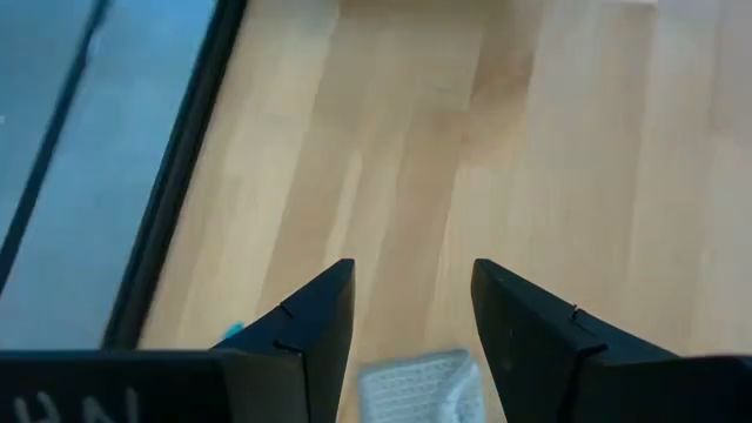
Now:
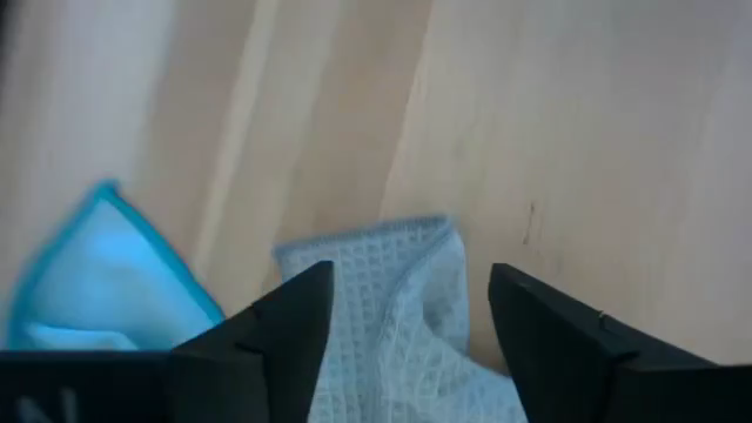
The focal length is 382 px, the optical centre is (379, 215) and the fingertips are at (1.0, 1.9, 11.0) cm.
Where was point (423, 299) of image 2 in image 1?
[457, 410]
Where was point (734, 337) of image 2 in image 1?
out of view
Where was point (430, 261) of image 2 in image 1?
[460, 384]
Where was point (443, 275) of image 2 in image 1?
[468, 392]
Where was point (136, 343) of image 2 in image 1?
out of view
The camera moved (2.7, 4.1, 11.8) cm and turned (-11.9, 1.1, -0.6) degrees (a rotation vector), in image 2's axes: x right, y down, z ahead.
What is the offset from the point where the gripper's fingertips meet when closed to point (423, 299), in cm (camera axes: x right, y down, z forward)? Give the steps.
Same point in image 1: (457, 410)
Lens distortion: small
With the camera's turn undone = (457, 410) rotated by (11.9, -1.1, 0.6) degrees = (442, 319)
Parallax in y = 319 − 299 = 20 px
Pixels from centre = 319 − 215 = 104 px
Depth = (focal length × move down − pixels from centre × move ahead) ÷ parallax = (382 × 4.1 − 104 × 11.8) ÷ 20 = (1566.2 − 1227.2) ÷ 20 = 339 ÷ 20 = 16.9 cm
Right of the camera = (x − centre x) × depth ÷ focal length = (423 − 379) × 16.9 ÷ 382 = 1.9 cm
Down from the camera = (y − centre y) × depth ÷ focal length = (299 − 215) × 16.9 ÷ 382 = 3.7 cm
Offset = (right, down, depth) − fingertips = (1.9, 3.7, 16.9) − (1.0, 1.9, 11.0) = (0.9, 1.8, 5.9) cm
Between the fingers? no
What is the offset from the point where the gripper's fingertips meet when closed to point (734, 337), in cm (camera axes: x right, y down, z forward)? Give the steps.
Same point in image 1: out of view, so can't triangulate
Depth by eye ≈ 17.5 cm
Right of the camera ≈ 16.5 cm
Down from the camera ≈ 5.7 cm
Offset = (right, down, depth) − fingertips = (16.5, 5.7, 17.5) − (1.0, 1.9, 11.0) = (15.5, 3.8, 6.5) cm
Between the fingers? no
